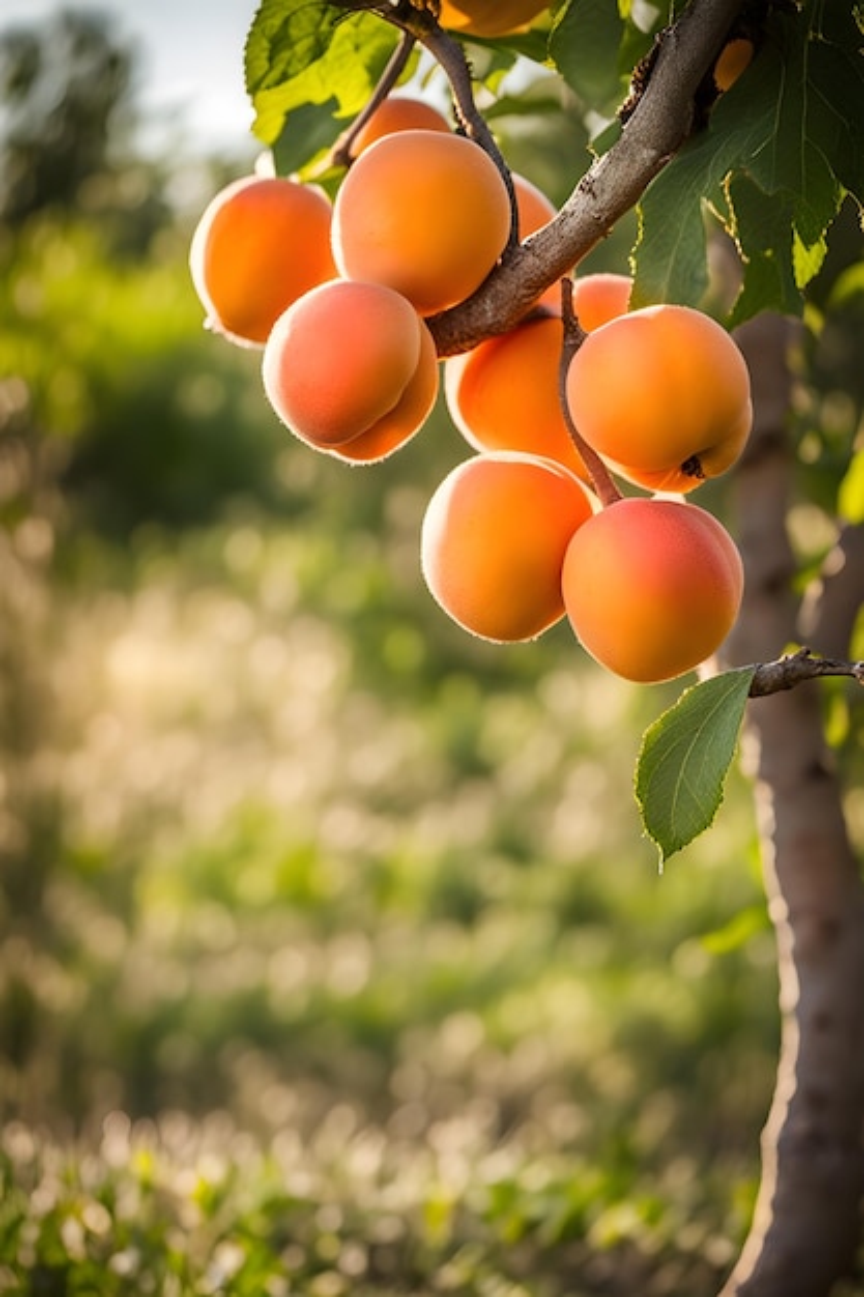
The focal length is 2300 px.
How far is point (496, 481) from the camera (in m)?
0.586
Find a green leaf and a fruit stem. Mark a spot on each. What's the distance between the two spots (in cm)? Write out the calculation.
Green leaf: pixel (690, 759), depth ~ 60.4 cm
Fruit stem: pixel (562, 392), depth ~ 59.6 cm
Gap in the image plane ~ 10.1 cm
Depth gap = 60.4 - 59.6 = 0.8 cm
Total distance = sqrt(gap in the image plane**2 + depth gap**2) = sqrt(10.1**2 + 0.8**2) = 10.1 cm
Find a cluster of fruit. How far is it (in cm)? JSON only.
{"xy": [494, 392], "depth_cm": 62.0}
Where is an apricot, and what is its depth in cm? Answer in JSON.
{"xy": [502, 543], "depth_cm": 58.6}
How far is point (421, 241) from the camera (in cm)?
58.5
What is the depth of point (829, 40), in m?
0.611
